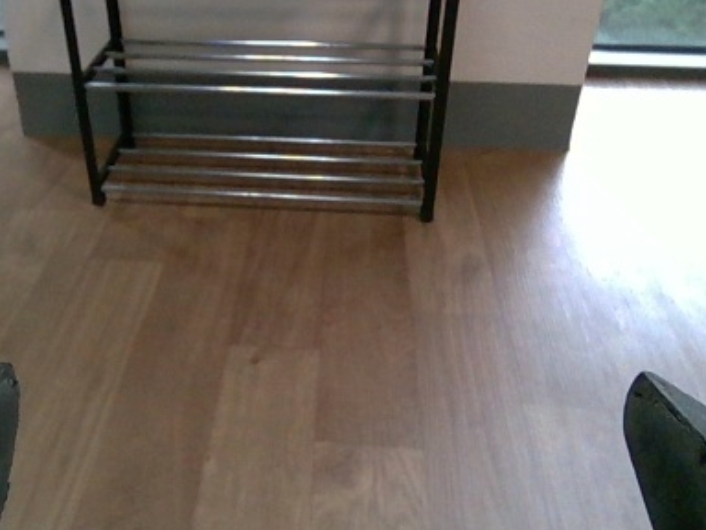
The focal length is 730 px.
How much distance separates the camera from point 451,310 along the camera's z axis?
900 millimetres

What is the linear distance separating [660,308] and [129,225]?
69.9cm

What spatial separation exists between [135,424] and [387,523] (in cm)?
26.4

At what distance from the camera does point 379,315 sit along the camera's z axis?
88.5cm

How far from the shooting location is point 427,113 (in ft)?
3.980

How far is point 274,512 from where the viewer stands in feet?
2.177

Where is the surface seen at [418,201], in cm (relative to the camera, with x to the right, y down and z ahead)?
(9.4, -9.5, 110.1)

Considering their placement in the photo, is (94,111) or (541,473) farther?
(94,111)

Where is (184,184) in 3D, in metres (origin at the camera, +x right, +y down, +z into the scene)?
(-0.262, -0.125, 1.116)

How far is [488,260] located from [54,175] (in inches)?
26.78

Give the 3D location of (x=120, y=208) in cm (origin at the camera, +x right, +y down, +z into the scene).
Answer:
(-34.4, -8.3, 105.2)

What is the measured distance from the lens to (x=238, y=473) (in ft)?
2.272

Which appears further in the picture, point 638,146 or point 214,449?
point 638,146

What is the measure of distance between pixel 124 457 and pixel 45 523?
93mm

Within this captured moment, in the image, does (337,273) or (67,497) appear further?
(337,273)

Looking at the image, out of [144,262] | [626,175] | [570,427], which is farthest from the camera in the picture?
[626,175]

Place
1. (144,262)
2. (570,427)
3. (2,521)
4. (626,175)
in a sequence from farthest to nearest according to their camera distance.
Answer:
(626,175) → (144,262) → (570,427) → (2,521)

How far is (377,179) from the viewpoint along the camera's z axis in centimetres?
112.4

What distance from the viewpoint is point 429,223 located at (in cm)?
106.2

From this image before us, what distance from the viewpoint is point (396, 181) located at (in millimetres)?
1147

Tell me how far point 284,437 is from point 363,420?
0.270 ft

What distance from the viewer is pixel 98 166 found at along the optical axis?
1.154 meters

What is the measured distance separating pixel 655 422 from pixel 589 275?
0.918 m
